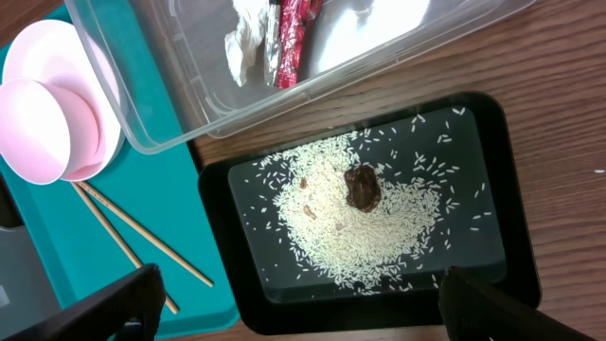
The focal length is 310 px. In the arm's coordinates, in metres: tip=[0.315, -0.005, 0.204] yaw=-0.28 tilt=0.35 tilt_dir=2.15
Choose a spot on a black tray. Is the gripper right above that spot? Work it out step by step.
Black tray: at (287, 304)
Going straight down, the gripper lands at: (360, 163)
Offset right in the image ≈ -0.074 m
Offset up in the image ≈ -0.166 m
Image right, in the arm's axes = (cos(yaw), sin(yaw)) = (cos(-0.28), sin(-0.28)) = (0.961, -0.276)
Image up, in the arm's axes = (-sin(yaw), cos(yaw)) = (0.276, 0.961)
Move = offset right × image right + offset up × image up = -0.074 × (0.961, -0.276) + (-0.166) × (0.276, 0.961) = (-0.117, -0.139) m
Goal = tip + move = (0.315, -0.005) + (-0.117, -0.139) = (0.198, -0.144) m
Distance to move = √((-0.117)² + (-0.139)²) = 0.182 m
Lined up (within 0.02 m)? 0.182 ≥ 0.02, so no
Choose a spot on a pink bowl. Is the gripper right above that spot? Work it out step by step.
Pink bowl: at (49, 131)
Going straight down, the gripper lands at: (360, 163)
Offset right in the image ≈ -0.370 m
Offset up in the image ≈ 0.023 m
Image right, in the arm's axes = (cos(yaw), sin(yaw)) = (cos(-0.28), sin(-0.28)) = (0.961, -0.276)
Image up, in the arm's axes = (-sin(yaw), cos(yaw)) = (0.276, 0.961)
Move = offset right × image right + offset up × image up = -0.370 × (0.961, -0.276) + 0.023 × (0.276, 0.961) = (-0.349, 0.124) m
Goal = tip + move = (0.315, -0.005) + (-0.349, 0.124) = (-0.034, 0.119) m
Distance to move = √((-0.349)² + 0.124²) = 0.370 m
Lined up (within 0.02 m)? 0.370 ≥ 0.02, so no
